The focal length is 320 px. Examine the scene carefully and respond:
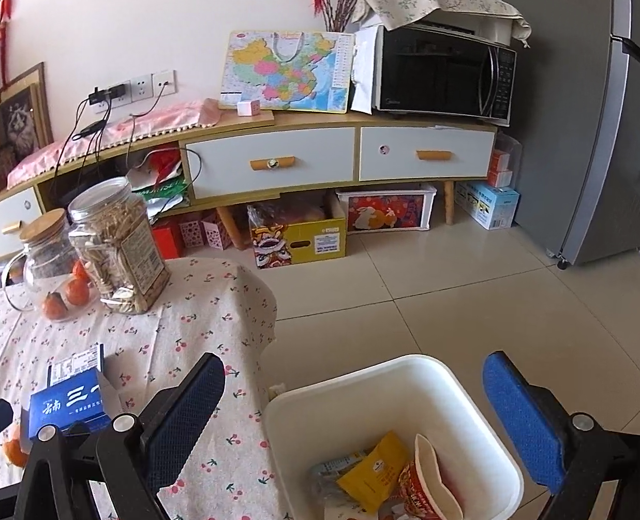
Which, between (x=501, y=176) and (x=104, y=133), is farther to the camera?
(x=501, y=176)

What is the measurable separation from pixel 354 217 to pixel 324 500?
0.840 meters

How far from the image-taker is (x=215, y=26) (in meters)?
0.804

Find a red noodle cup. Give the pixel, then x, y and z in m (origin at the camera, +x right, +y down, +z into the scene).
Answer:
(429, 478), at (0.135, 0.286, 0.327)

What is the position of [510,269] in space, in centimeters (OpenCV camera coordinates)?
(60.4, 2.7, 89.0)

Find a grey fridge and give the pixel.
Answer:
[628,100]

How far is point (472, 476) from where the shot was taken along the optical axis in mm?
284

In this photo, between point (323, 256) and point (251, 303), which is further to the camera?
point (323, 256)

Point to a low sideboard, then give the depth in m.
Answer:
(273,163), 0.840 m

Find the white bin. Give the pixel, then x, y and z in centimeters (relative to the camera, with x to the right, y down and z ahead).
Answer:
(429,396), at (13.3, 17.1, 35.6)

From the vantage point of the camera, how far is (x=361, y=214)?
3.413 ft

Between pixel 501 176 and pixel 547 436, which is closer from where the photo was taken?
pixel 547 436

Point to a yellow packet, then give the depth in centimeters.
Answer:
(377, 467), 38.5 centimeters

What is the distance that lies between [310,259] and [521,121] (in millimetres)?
909

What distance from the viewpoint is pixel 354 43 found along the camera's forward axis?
84.0 cm

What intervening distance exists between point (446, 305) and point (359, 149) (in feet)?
1.621

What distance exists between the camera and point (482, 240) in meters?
1.030

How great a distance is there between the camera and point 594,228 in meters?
0.736

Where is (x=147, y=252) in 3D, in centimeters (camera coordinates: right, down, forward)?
(-21.4, -1.0, 35.2)

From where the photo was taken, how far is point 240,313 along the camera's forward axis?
36.1 cm

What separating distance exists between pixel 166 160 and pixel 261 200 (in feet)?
1.071

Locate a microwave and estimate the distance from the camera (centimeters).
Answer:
(437,76), 72.8 centimeters

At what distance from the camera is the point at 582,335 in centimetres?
63.8
